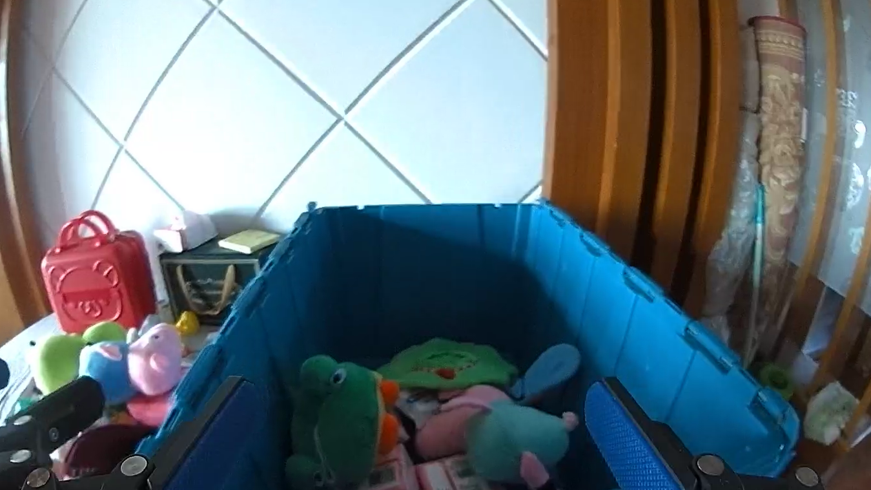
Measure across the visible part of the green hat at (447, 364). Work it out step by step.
Real size ≈ 19.8 cm
Opposite edges: (383, 364), (512, 364)
Size in the image = 512 − 383 = 129 px
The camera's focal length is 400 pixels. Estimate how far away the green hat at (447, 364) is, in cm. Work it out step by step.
Distance = focal length × real size ÷ size in the image = 400 × 19.8 ÷ 129 = 61.4 cm
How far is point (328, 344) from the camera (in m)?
0.594
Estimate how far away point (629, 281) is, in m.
0.381
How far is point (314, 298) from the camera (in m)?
0.536
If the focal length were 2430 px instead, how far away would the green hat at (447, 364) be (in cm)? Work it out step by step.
Distance = focal length × real size ÷ size in the image = 2430 × 19.8 ÷ 129 = 373.0 cm
